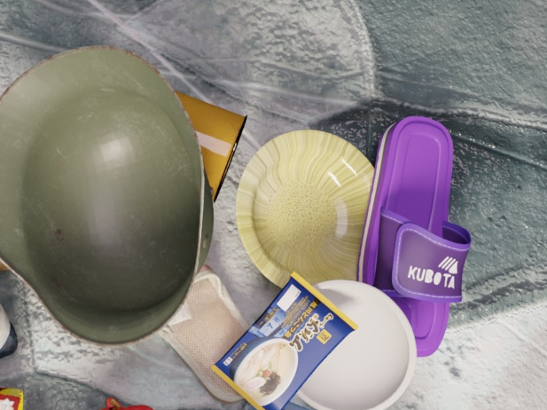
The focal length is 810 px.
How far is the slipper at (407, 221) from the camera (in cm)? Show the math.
Edge pixels: (451, 138), (418, 356)
Physical span across the view ~ 23.8 cm
Span in the image = sqrt((451 - 418)**2 + (356 - 138)**2) = 220 px
Distance from the camera = focal length * physical span / span in the image = 810 * 23.8 / 220 = 87.6 cm
